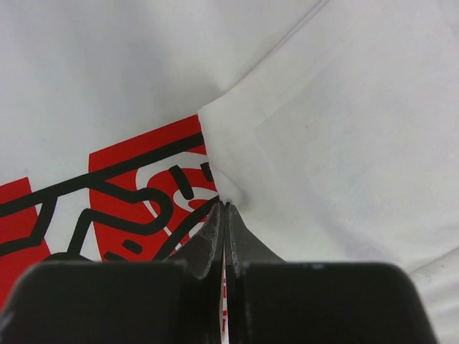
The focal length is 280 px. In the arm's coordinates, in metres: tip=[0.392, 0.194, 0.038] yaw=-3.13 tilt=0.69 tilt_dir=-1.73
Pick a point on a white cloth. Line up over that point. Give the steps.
White cloth: pixel (332, 143)
Going straight down, the gripper lands at: (219, 199)
Offset right in the picture ~ 0.071 m
Offset up in the picture ~ 0.032 m
Picture right, in the arm's axes = (cos(yaw), sin(yaw)) = (cos(-3.13), sin(-3.13)) = (-1.000, -0.012)
Picture up, in the arm's axes = (-sin(yaw), cos(yaw)) = (0.012, -1.000)
Move = offset right * picture right + offset up * picture up = 0.071 * (-1.000, -0.012) + 0.032 * (0.012, -1.000) = (-0.071, -0.033) m
Goal = tip + move = (0.392, 0.194) + (-0.071, -0.033) = (0.321, 0.161) m
Length of the move = sqrt((-0.071)**2 + (-0.033)**2) = 0.078 m
Lined up already (within 0.02 m)? 0.078 >= 0.02, so no
